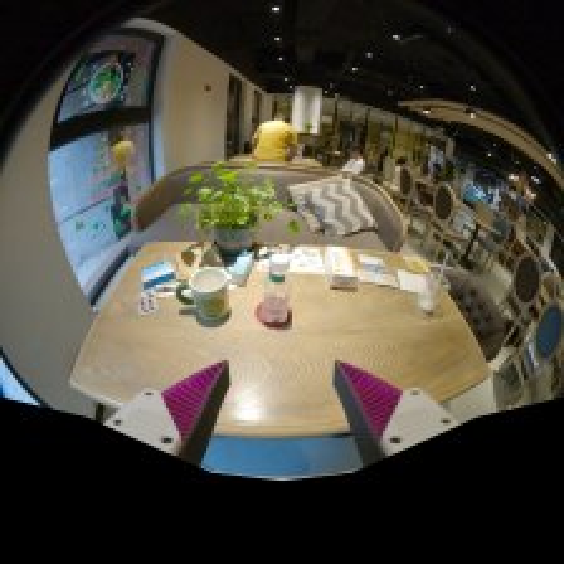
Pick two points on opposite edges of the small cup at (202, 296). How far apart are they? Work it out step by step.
Physical size ≈ 11.1 cm
Edge pixels: (202, 270), (202, 318)
Size in pixels = 318 - 270 = 48 px
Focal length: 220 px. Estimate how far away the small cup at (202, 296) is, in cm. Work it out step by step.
Distance = focal length · physical size / size in pixels = 220 · 11.1 / 48 = 50.9 cm
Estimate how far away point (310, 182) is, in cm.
146.1
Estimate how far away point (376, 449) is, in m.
0.061
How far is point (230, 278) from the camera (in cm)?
61.9
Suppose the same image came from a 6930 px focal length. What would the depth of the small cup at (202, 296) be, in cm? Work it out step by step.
Distance = focal length · physical size / size in pixels = 6930 · 11.1 / 48 = 1602.6 cm
